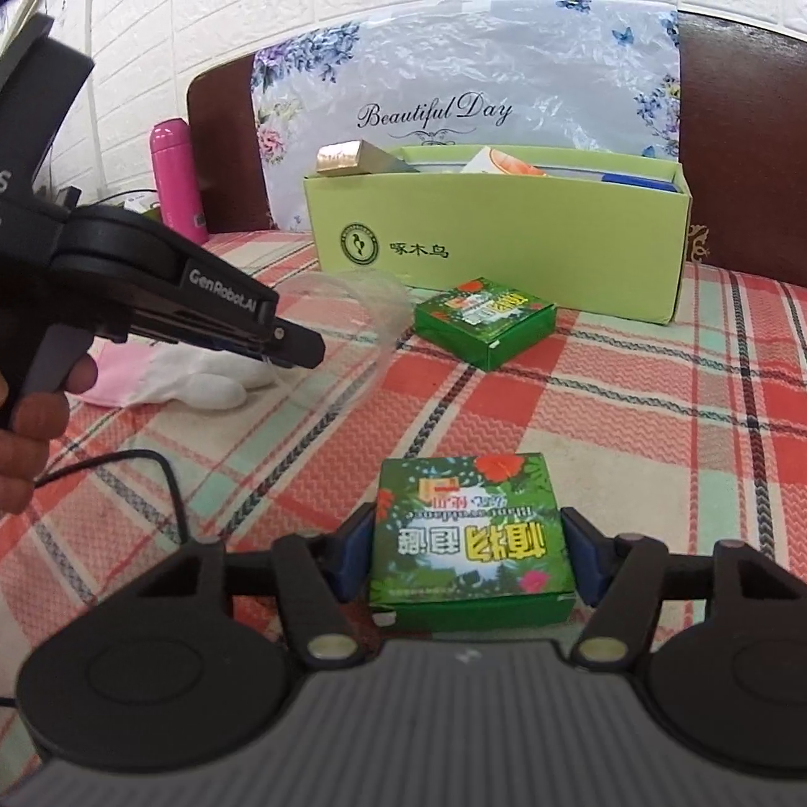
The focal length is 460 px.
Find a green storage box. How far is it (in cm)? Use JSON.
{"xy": [481, 320], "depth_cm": 25.4}
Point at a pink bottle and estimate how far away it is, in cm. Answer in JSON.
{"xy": [171, 144], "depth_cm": 45.9}
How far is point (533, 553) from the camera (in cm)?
11.5
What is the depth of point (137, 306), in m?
0.118
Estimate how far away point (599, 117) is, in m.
0.345
